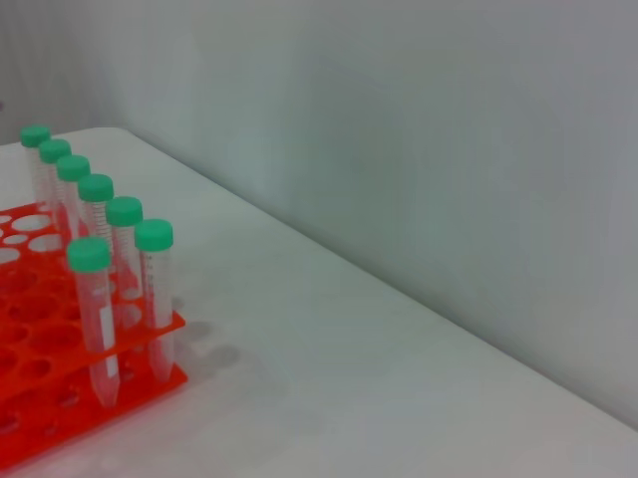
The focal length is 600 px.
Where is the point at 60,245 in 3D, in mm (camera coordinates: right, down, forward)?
(-212, 4, 486)

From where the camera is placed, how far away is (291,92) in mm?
568

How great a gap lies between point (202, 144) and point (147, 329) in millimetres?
369

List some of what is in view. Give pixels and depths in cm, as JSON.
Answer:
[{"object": "racked tubes", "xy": [94, 270], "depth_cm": 33.0}]

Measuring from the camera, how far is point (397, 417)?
41.3 centimetres

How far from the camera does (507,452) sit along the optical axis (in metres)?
0.39

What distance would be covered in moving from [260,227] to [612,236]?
13.53 inches

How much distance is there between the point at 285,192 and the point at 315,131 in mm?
88

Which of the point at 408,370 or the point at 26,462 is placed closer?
the point at 26,462

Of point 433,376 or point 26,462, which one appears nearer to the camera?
point 26,462

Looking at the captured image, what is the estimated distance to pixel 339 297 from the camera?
530 millimetres

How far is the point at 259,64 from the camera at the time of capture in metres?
0.59

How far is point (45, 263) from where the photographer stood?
0.45 m

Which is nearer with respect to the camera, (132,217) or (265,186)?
(132,217)

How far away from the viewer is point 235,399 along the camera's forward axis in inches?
16.36

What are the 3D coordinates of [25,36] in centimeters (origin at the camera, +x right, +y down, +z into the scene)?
(-47.5, -32.4, 96.4)

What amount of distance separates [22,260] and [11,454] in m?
0.15

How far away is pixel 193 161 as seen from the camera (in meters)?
0.74
